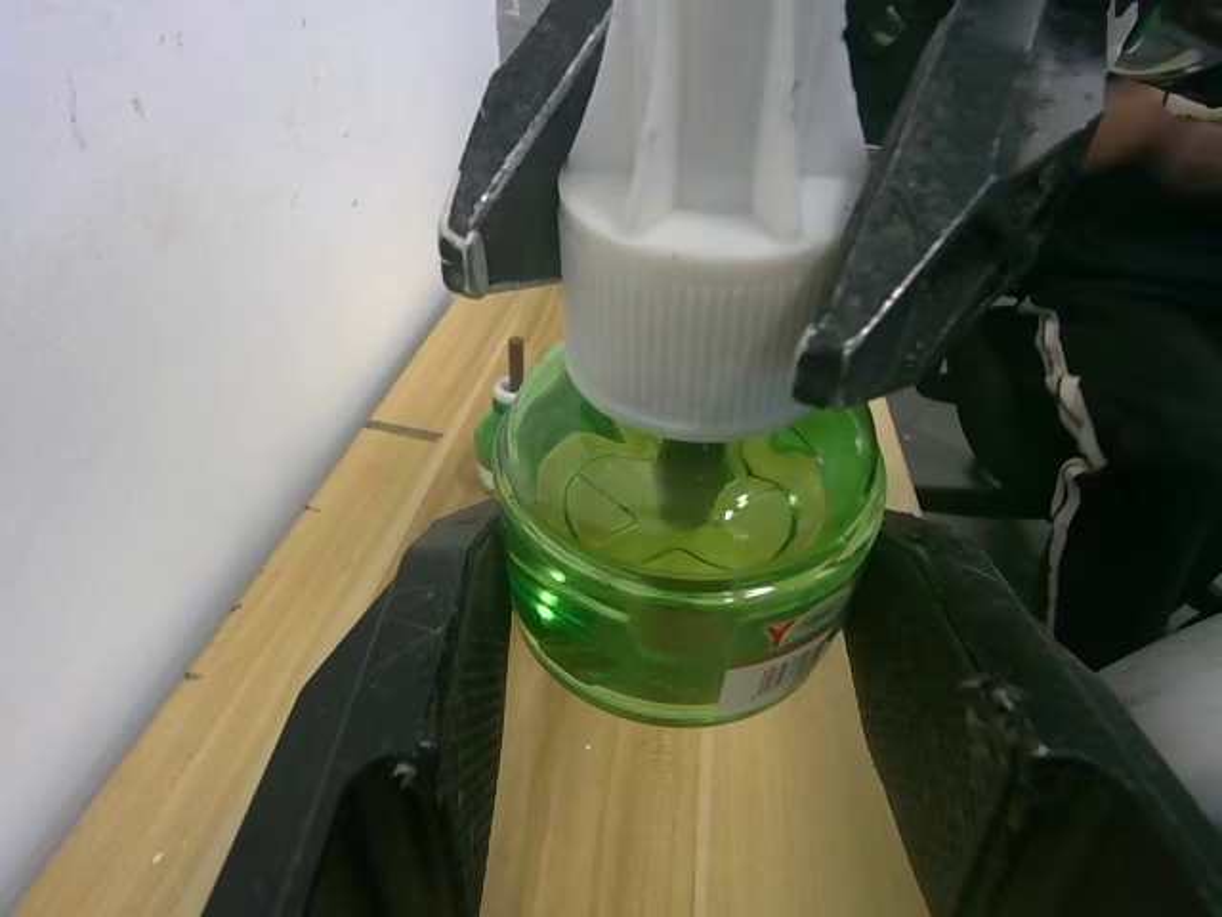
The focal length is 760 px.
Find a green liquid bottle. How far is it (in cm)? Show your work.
Pixel: (684, 535)
Endpoints: (504, 514), (852, 585)
Span in pixels = √((852 − 504)² + (585 − 514)²) = 355 px
Physical span ≈ 3.6 cm
Depth = focal length × physical span ÷ span in pixels = 760 × 3.6 ÷ 355 = 7.7 cm
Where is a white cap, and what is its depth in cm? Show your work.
Pixel: (711, 182)
Endpoints: (560, 220), (844, 220)
Span in pixels = 844 − 560 = 284 px
Physical span ≈ 2.2 cm
Depth = focal length × physical span ÷ span in pixels = 760 × 2.2 ÷ 284 = 5.9 cm
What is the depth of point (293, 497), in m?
0.368
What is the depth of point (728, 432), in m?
0.065
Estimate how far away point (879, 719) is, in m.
0.079
